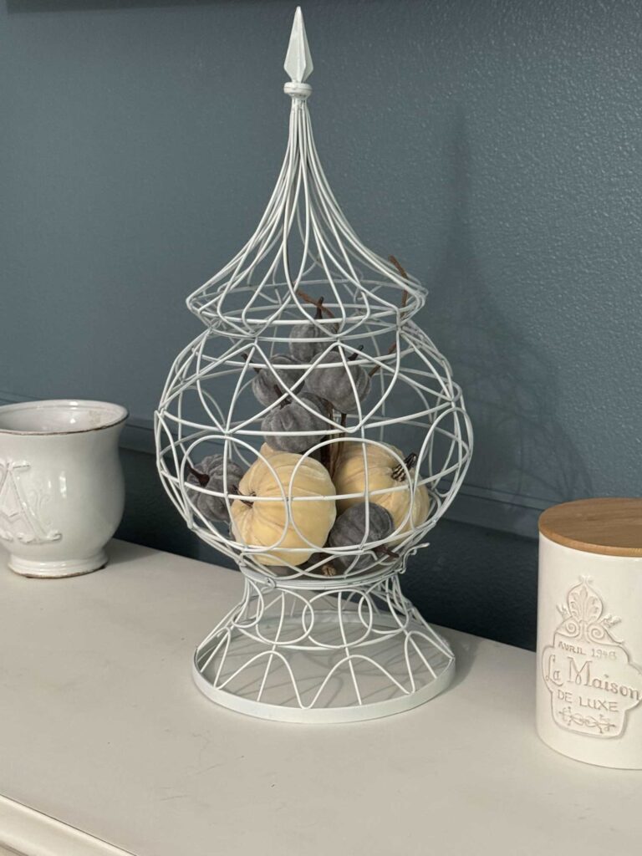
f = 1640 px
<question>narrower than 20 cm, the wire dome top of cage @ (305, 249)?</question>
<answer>yep</answer>
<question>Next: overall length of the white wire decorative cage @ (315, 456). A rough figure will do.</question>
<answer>48 cm</answer>
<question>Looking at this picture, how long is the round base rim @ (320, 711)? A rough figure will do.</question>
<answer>16 cm</answer>
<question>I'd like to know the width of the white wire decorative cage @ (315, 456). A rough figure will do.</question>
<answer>21 cm</answer>
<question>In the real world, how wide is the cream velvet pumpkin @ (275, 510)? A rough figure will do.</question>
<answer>7 cm</answer>
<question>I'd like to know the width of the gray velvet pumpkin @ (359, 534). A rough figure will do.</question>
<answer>5 cm</answer>
